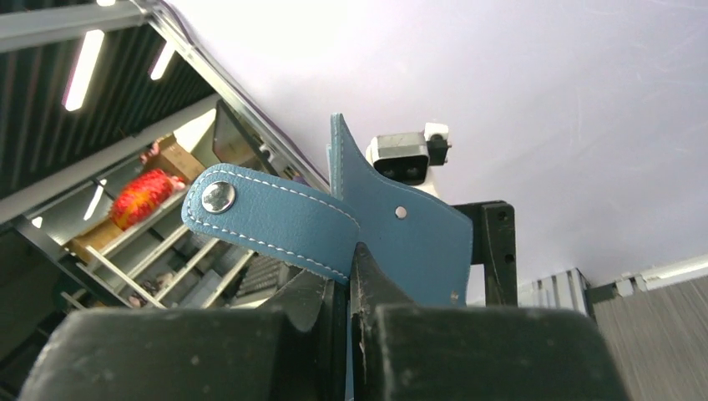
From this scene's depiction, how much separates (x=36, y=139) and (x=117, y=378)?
148.15 inches

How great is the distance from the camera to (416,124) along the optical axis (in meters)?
0.648

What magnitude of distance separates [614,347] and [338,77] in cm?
62.0

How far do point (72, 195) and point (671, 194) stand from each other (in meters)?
4.432

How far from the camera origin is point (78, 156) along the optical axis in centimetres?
355.5

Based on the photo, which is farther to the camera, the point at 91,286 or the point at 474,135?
the point at 91,286

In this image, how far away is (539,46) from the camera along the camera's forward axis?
1.698ft

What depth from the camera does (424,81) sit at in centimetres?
60.2

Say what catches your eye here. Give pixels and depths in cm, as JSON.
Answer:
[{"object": "blue leather", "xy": [409, 238], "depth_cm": 17.3}]

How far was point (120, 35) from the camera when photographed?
2658 millimetres

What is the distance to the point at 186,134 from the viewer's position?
423.3cm

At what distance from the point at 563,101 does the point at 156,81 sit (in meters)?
3.971

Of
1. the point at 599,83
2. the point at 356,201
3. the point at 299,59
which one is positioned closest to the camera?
the point at 356,201

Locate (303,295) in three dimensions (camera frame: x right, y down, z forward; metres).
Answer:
(-0.011, 0.022, 0.088)

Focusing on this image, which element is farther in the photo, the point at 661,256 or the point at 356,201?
the point at 661,256

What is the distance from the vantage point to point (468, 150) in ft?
2.108

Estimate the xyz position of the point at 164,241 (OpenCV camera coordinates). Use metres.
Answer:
(-1.830, 0.365, 3.560)

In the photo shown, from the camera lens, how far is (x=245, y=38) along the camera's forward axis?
0.663m
